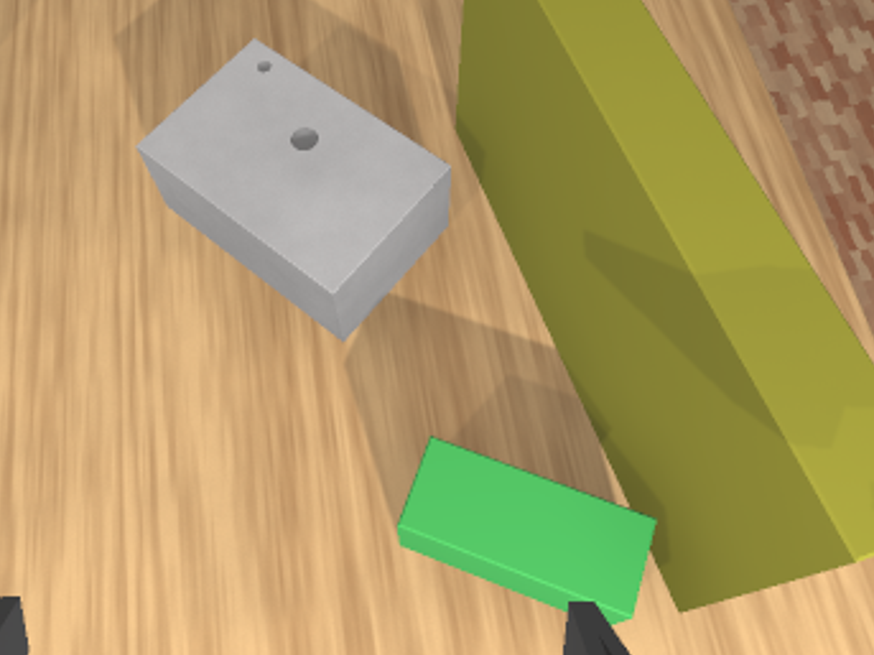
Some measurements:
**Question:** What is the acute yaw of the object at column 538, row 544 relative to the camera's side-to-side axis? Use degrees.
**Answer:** roughly 20°

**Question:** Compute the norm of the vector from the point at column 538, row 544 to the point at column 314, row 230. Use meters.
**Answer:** roughly 0.146 meters

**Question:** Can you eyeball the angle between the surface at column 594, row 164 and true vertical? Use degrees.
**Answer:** roughly 0°

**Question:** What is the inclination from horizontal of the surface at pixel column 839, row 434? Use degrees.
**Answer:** roughly 0°

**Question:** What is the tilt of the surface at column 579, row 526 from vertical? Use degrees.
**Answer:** roughly 90°

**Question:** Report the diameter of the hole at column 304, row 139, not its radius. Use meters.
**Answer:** roughly 0.012 meters

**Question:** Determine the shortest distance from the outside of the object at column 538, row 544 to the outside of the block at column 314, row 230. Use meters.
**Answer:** roughly 0.066 meters

